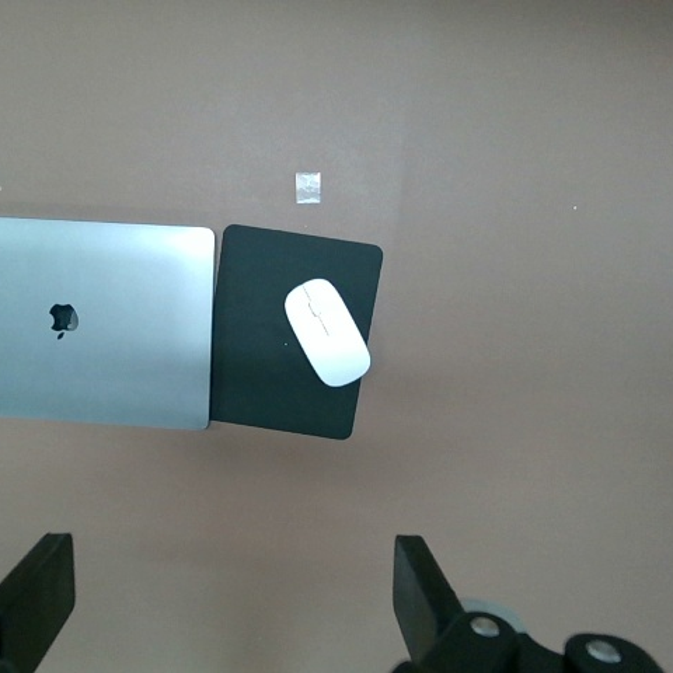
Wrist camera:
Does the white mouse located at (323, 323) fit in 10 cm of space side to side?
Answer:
Yes.
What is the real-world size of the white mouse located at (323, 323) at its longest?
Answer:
10.8 cm.
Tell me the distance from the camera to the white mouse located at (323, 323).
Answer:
53.8 cm.
